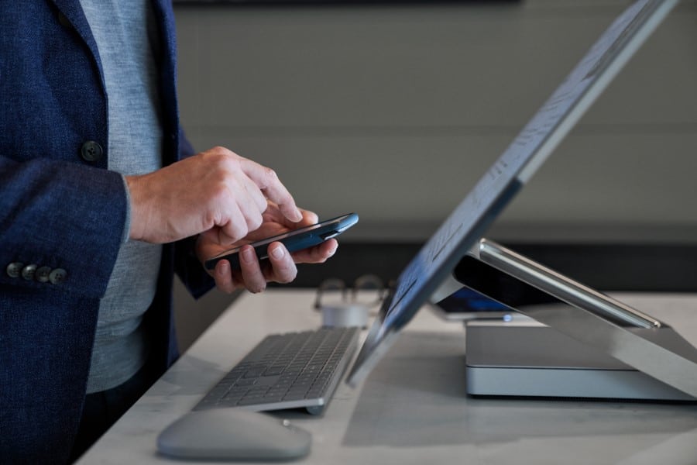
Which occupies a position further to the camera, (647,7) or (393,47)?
(393,47)

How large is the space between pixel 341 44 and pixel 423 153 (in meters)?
0.41

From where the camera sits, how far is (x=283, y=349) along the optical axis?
106 centimetres

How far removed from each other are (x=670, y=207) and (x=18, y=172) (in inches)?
75.4

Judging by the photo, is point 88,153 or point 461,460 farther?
point 88,153

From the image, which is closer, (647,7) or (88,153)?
(647,7)

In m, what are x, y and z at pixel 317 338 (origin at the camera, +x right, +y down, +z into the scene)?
(-0.05, 0.16, 1.14)

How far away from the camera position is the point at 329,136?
2.30 meters

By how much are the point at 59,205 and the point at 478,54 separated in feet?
5.45

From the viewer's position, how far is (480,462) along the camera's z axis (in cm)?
70

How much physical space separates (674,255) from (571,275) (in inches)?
11.7

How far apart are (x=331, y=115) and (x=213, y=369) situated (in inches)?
54.0

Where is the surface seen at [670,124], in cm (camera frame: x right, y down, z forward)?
(94, -31, 220)

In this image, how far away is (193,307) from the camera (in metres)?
2.38

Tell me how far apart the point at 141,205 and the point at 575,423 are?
526 mm

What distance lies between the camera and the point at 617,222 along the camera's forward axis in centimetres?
224

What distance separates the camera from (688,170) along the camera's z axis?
220cm

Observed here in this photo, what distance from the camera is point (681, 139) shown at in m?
2.20

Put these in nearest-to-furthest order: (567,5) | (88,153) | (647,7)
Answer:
(647,7) → (88,153) → (567,5)

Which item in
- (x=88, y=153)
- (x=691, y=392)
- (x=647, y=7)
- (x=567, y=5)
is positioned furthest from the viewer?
(x=567, y=5)

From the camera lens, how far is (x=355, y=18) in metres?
2.24

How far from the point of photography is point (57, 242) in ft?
2.67

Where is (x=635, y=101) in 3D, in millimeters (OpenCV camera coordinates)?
(840, -382, 2209)
